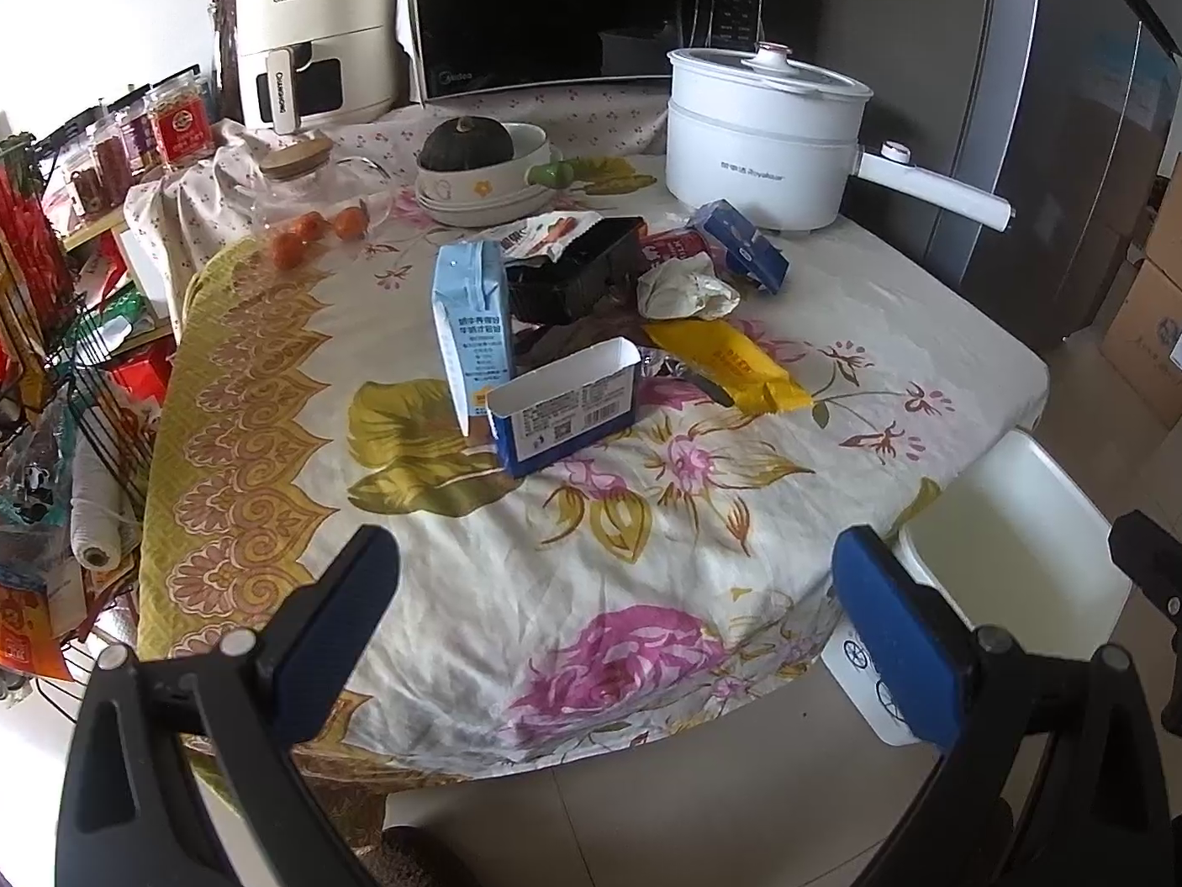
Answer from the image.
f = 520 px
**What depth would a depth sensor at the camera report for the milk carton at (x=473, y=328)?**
261 millimetres

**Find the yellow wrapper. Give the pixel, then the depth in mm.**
(x=730, y=366), 352 millimetres

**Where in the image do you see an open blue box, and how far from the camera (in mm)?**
(x=566, y=403), 284 millimetres

